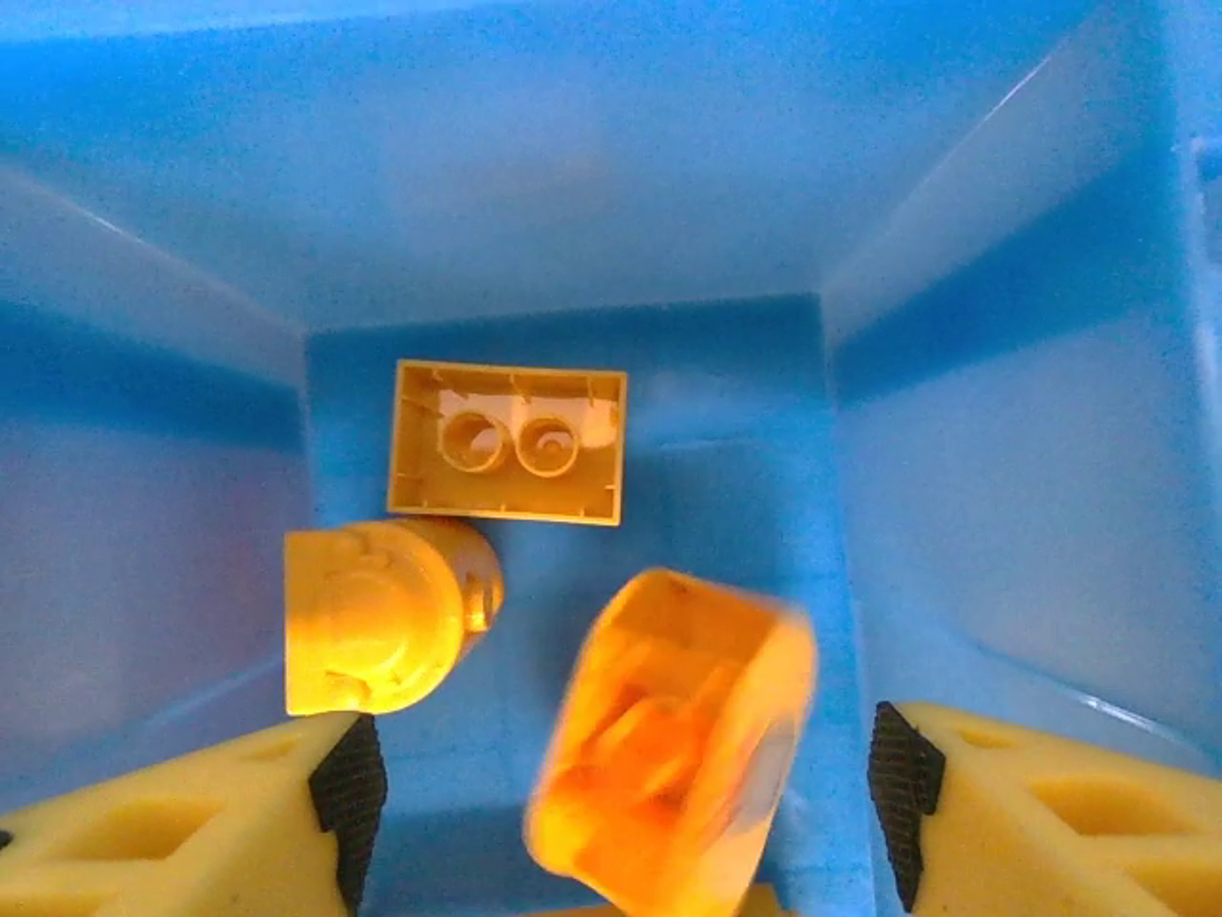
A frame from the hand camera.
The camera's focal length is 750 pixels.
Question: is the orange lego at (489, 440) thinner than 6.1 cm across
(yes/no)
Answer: yes

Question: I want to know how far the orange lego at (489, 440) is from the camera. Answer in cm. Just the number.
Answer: 16

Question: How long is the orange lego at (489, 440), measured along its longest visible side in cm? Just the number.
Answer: 5

